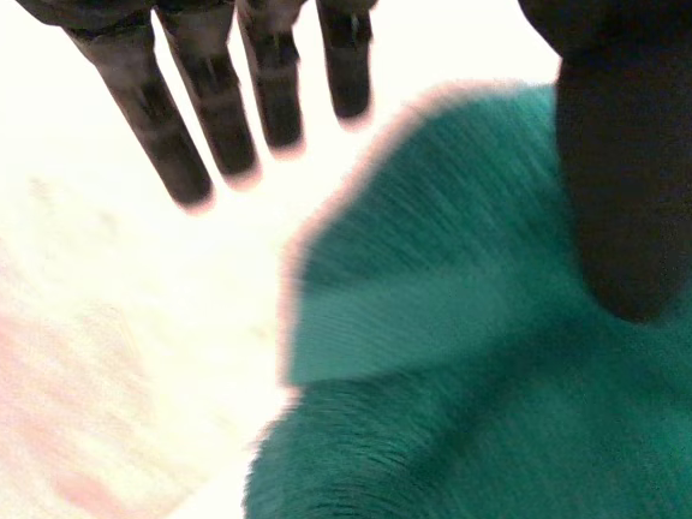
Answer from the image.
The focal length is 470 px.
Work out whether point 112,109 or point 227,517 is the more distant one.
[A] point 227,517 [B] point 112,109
[B]

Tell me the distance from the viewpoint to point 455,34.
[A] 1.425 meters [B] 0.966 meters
[A]

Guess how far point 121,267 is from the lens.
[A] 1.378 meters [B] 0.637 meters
[B]

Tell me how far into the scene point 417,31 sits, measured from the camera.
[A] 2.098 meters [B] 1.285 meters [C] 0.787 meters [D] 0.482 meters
[B]

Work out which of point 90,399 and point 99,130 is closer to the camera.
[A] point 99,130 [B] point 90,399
[B]

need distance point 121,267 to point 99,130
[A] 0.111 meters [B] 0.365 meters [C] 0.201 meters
[C]

